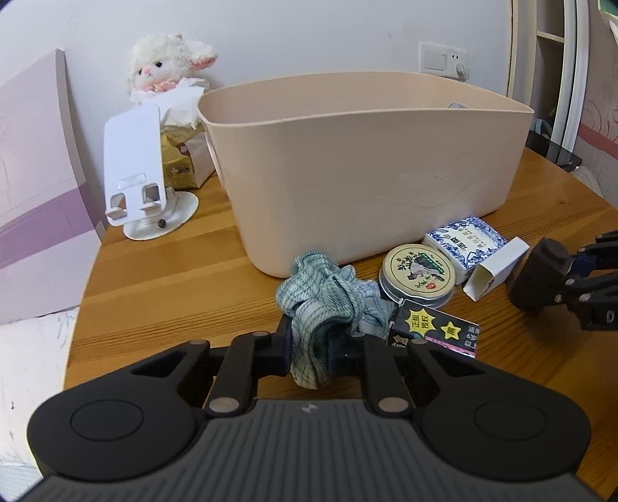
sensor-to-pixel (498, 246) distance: 19.1 cm
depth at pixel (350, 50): 50.2 cm
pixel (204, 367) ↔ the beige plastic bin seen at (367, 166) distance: 12.5 cm
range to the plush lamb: 34.1 cm
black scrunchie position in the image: no black scrunchie in view
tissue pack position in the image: (185, 158)
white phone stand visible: yes
